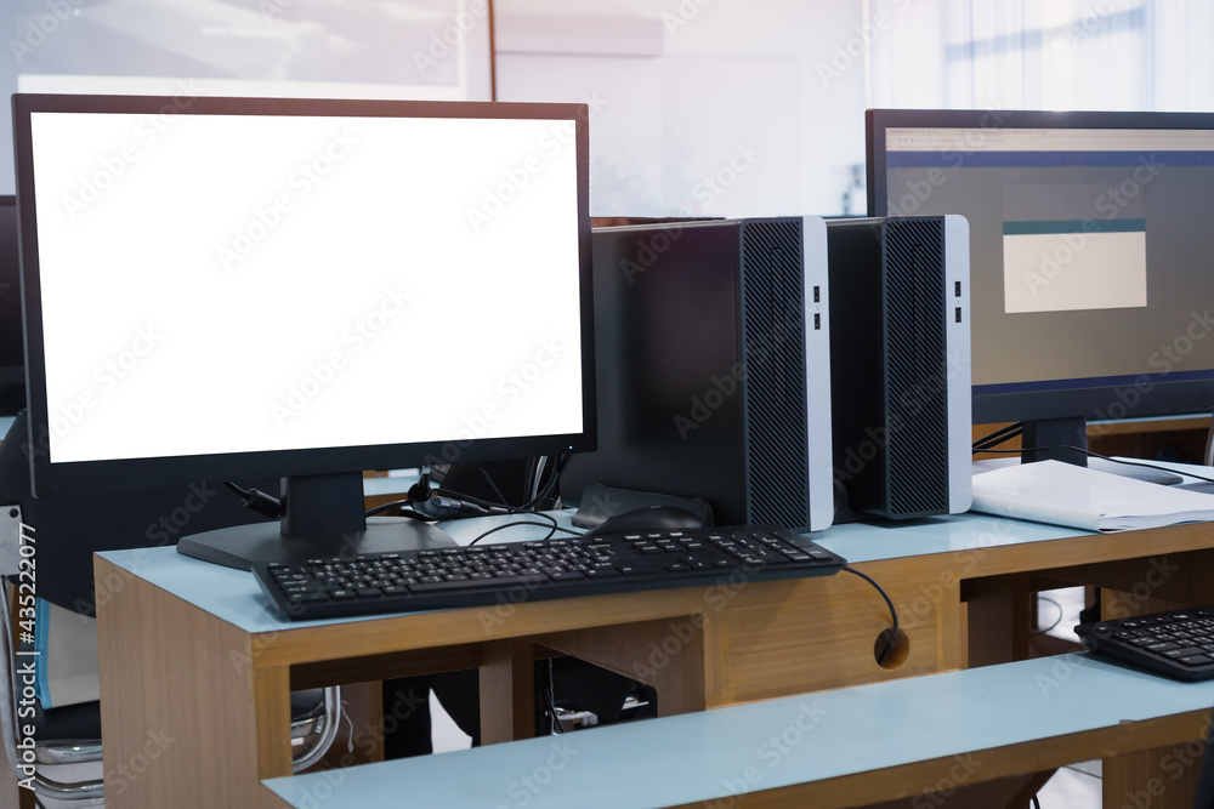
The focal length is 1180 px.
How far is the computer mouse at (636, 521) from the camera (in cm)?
107.2
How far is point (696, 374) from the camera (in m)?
1.073
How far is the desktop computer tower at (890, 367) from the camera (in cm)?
113.7
